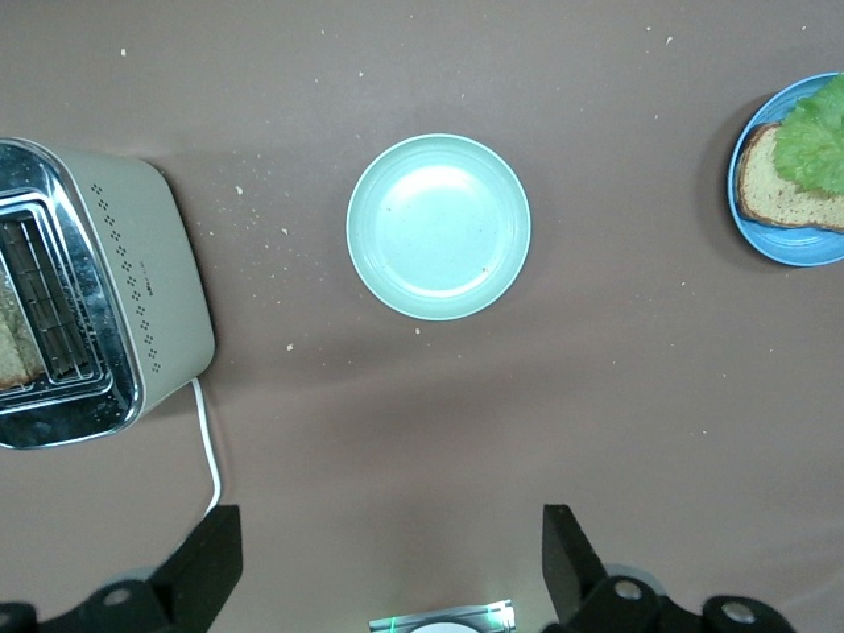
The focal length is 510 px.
Along the approach direction, how far must the gripper still advance to reach the green plate seen at column 438, row 226?
About 16.4 inches.
For alignment with the green plate seen at column 438, row 226, is a rightward move of the end effector required?
Yes
What's the image-vertical offset of the green plate seen at column 438, row 226 from the gripper's line in the wrist camera?
Shift 5.2 inches up to line up.
